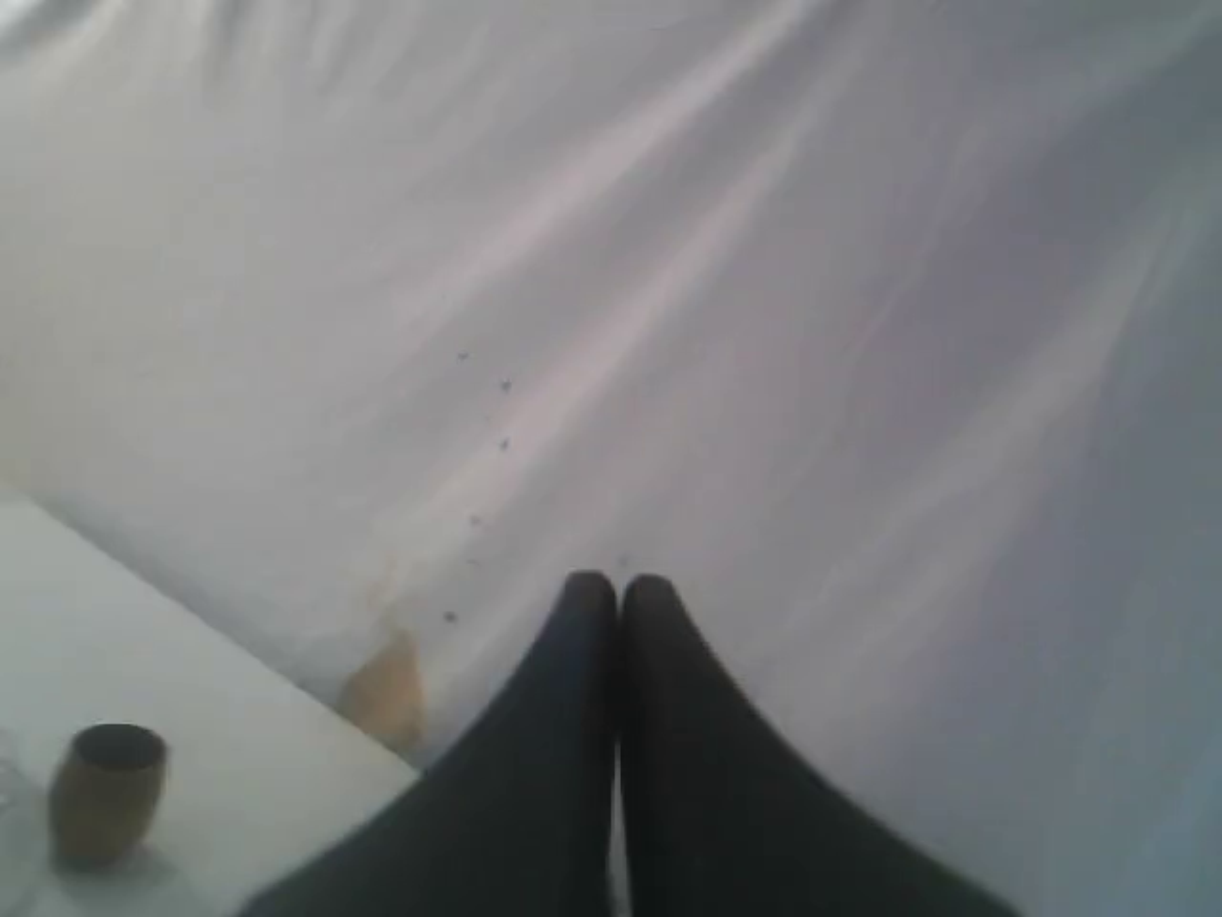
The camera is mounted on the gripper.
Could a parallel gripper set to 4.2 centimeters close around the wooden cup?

no

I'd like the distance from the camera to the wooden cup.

64.9 centimeters

